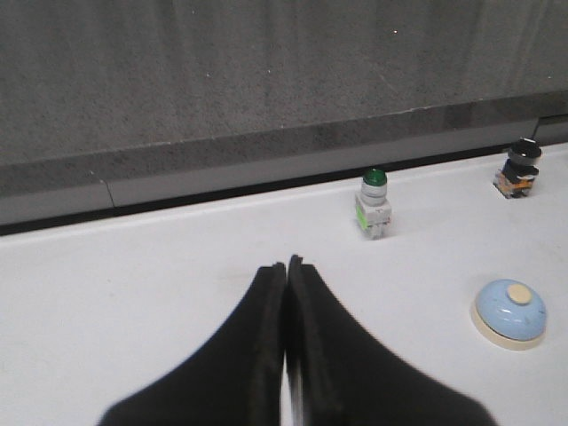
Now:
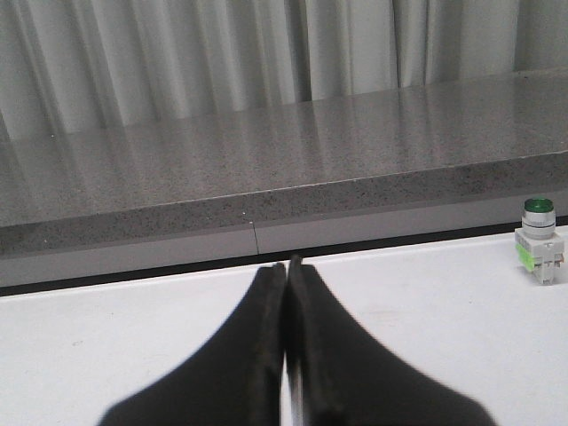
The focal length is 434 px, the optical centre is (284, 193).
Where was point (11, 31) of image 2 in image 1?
out of view
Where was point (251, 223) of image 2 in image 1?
[102, 181]
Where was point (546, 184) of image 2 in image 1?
[386, 139]
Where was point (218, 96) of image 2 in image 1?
out of view
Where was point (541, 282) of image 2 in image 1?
[372, 237]
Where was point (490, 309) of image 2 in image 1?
[328, 266]
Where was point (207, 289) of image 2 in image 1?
[57, 254]
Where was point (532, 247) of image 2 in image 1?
[367, 213]
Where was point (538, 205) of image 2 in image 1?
[375, 179]
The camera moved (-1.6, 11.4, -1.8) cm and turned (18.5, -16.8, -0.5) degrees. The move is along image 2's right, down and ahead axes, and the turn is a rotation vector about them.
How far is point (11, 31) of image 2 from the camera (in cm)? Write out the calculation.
Same point in image 1: out of view, so can't triangulate
Estimated depth ≈ 104.9 cm
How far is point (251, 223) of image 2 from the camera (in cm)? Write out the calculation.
Same point in image 1: (102, 181)
Lens distortion: small
Corrected for the turn = (102, 181) rotated by (-18.5, 16.8, 0.5) degrees = (235, 320)
Parallax in y = 320 - 223 = 97 px
Pixels from centre = 320 - 193 = 127 px
Depth = (focal length × move down - pixels from centre × move ahead) / parallax = (434 × 11.4 - 127 × (-1.8)) / 97 = (4947.6 - (-228.6)) / 97 = 5176.2 / 97 = 53.4 cm
